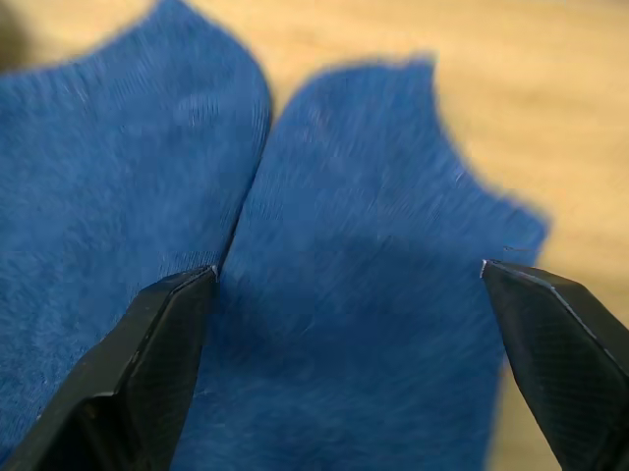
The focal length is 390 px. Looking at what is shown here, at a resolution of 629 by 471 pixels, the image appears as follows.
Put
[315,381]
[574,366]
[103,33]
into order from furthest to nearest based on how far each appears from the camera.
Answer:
[103,33], [315,381], [574,366]

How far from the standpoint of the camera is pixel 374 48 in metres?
0.14

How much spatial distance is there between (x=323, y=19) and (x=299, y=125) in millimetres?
49

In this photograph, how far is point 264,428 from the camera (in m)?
0.09

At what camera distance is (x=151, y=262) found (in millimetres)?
101

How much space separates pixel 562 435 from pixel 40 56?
0.575 feet

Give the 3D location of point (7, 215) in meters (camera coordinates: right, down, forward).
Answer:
(-0.083, -0.005, 0.103)

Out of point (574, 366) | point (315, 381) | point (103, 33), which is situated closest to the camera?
point (574, 366)

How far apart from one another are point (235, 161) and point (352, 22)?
72 mm

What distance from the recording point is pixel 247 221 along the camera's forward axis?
10.8 centimetres

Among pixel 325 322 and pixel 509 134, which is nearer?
pixel 325 322

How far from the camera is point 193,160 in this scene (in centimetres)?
11.3

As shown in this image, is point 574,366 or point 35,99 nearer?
point 574,366

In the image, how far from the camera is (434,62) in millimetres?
134

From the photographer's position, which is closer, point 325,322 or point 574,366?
point 574,366

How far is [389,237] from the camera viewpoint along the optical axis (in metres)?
0.11

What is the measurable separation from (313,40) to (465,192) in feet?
0.25

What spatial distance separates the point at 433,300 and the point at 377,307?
1.6cm

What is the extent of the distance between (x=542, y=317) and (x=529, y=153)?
0.07 metres

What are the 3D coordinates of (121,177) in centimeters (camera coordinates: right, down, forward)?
(-5.6, -1.7, 11.1)

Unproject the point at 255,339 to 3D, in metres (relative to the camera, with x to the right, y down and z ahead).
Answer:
(-0.015, 0.027, 0.099)

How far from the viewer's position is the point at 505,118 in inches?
5.15

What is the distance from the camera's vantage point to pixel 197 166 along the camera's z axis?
11.2 centimetres
